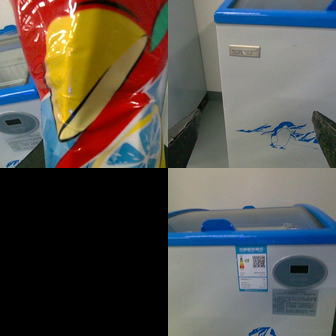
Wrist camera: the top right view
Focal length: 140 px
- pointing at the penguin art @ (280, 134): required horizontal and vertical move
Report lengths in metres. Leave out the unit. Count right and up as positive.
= 0.105, -0.275
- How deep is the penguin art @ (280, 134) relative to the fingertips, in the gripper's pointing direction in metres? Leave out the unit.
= 0.218
